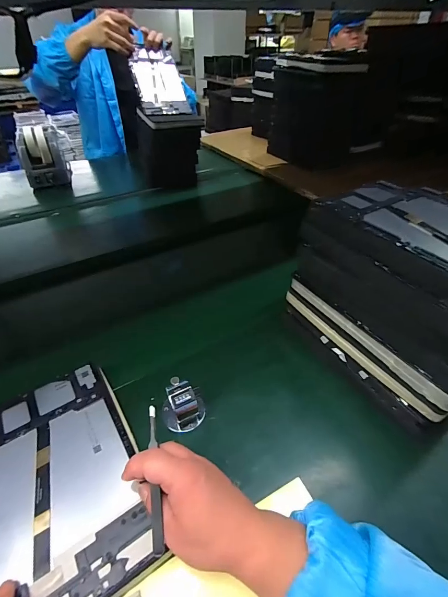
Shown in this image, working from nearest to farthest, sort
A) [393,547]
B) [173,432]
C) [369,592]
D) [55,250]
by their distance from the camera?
[369,592]
[393,547]
[173,432]
[55,250]

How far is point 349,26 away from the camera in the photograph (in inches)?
63.75

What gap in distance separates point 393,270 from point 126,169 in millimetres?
1189

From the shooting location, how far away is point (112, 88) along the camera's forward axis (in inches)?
44.44

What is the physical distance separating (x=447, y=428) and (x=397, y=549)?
19.1cm

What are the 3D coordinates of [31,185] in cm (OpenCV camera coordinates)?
(-59.0, -34.7, 93.9)

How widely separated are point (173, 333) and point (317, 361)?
321 millimetres

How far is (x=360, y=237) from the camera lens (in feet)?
1.122

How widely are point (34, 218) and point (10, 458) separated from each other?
0.723 metres

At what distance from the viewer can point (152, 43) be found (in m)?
0.942

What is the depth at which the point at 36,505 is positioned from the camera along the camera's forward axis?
0.299 meters

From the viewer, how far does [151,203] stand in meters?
0.989

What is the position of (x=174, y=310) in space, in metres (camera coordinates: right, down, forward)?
(-0.110, 0.026, 0.686)

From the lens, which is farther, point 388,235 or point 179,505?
point 388,235

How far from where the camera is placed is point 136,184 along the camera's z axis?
1274mm

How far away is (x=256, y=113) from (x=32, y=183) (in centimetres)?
87.7

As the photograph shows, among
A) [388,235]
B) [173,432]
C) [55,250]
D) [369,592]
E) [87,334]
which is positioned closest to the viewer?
[369,592]

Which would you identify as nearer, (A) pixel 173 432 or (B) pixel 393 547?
(B) pixel 393 547

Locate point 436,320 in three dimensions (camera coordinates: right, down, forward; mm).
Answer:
(203, 21, 293)

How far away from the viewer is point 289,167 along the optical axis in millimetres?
1027

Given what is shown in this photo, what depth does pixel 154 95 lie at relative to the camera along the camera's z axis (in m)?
0.914

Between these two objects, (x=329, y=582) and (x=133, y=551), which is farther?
(x=133, y=551)

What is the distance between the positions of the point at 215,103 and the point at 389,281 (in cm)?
178.7
